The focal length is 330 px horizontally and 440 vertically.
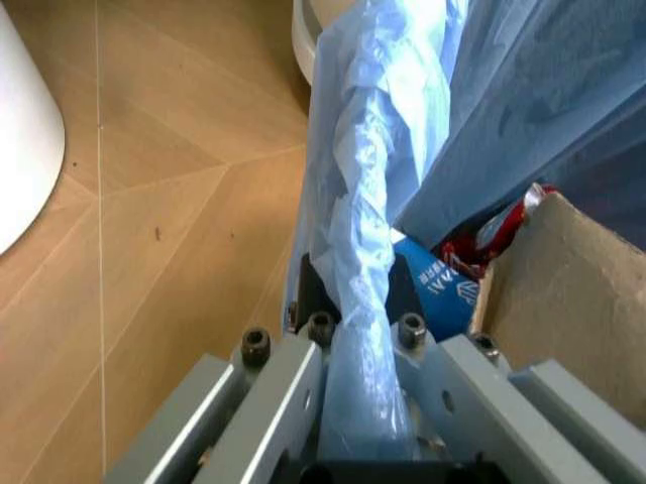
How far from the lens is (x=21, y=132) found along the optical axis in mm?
435

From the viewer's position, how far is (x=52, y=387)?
40.4 cm

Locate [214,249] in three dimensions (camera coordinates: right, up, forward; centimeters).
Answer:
(-16.2, -0.8, 49.3)

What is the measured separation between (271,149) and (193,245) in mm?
185

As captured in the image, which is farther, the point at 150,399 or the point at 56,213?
the point at 56,213

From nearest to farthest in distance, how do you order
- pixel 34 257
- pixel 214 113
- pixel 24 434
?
pixel 24 434 < pixel 34 257 < pixel 214 113

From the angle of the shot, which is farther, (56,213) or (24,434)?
(56,213)

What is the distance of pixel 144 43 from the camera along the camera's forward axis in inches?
25.33

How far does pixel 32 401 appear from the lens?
1.303ft

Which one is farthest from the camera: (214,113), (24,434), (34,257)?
(214,113)

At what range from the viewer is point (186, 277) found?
47.1 centimetres

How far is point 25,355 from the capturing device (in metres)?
0.413

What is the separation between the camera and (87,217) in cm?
48.9

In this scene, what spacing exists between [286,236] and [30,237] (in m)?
0.370

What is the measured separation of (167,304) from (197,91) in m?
0.319

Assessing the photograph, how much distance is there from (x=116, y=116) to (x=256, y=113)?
0.243 m

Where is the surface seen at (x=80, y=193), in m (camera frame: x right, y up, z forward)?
(-0.376, 0.058, 0.503)

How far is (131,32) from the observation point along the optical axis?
25.60 inches

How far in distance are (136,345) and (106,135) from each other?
0.293 metres

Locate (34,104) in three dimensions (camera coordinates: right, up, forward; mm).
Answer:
(-408, 147, 460)

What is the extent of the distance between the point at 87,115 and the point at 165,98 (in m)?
0.129

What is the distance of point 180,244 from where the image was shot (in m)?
0.489
